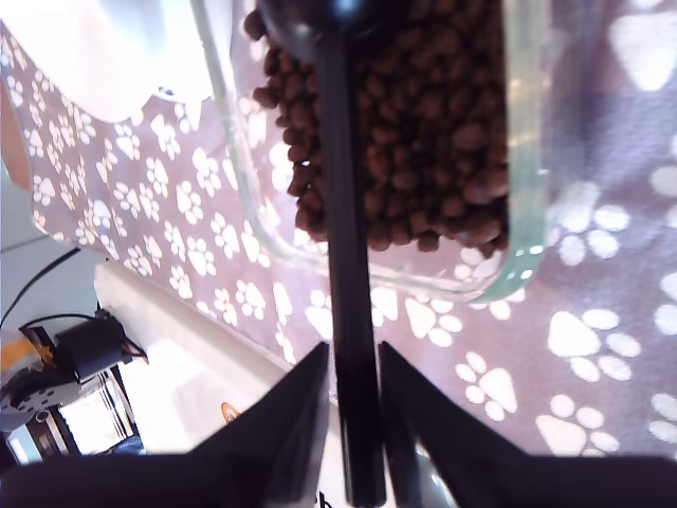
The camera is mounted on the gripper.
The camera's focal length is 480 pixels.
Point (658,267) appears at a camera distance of 0.154m.
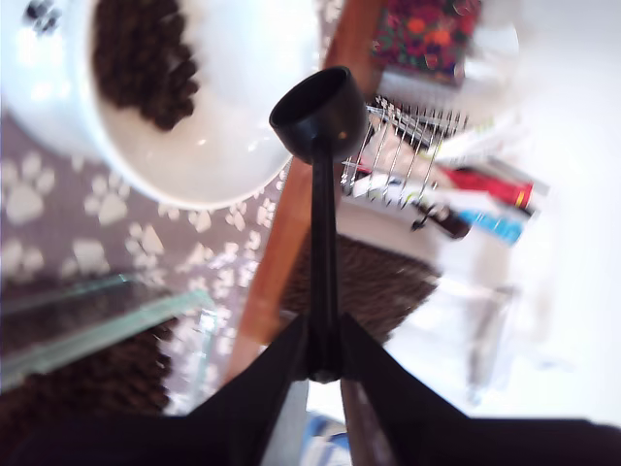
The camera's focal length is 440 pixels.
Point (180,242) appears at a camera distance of 0.333m.
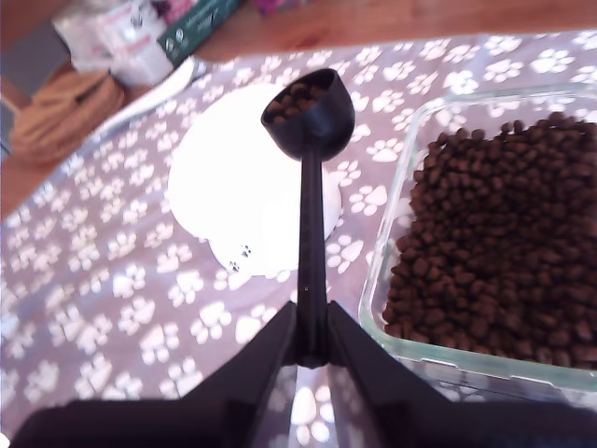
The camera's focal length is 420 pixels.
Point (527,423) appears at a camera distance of 0.054m.
